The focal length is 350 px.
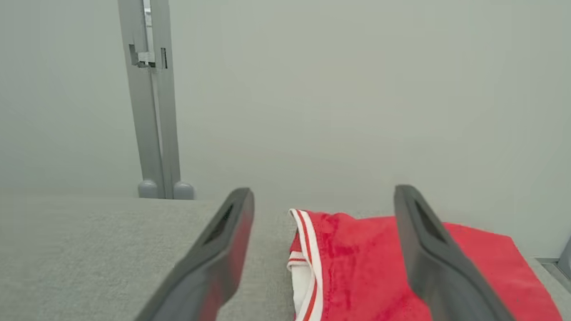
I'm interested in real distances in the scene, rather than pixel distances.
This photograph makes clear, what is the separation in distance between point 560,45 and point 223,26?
62.9 centimetres

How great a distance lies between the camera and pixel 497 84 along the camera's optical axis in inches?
26.01

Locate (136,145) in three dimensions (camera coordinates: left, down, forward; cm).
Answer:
(29.3, -3.0, 71.2)

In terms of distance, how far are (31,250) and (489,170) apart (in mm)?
796

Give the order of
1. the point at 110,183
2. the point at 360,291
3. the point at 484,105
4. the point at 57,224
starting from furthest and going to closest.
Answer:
the point at 110,183, the point at 484,105, the point at 57,224, the point at 360,291

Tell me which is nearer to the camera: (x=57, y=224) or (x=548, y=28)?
(x=57, y=224)

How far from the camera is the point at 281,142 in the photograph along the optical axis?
2.329ft

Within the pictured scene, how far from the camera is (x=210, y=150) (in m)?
0.718

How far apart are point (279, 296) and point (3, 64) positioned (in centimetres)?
66.5

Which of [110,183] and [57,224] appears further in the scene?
[110,183]

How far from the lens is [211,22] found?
61.7 centimetres

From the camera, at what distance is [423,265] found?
0.262ft

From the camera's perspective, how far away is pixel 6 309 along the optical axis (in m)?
0.269

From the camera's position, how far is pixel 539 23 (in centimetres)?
61.4

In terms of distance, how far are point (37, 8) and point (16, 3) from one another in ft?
0.114

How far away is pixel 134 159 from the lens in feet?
2.374

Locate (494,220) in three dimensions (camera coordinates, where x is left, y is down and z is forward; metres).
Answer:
(-0.495, 0.141, 0.798)

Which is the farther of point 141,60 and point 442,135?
point 442,135

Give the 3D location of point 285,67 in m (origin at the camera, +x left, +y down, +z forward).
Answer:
(0.001, -0.170, 0.649)

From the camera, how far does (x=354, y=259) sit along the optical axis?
0.277 meters

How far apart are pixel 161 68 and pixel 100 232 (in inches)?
14.69

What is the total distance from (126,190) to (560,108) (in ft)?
2.992

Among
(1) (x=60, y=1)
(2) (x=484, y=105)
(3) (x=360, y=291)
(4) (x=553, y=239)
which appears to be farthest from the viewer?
(4) (x=553, y=239)
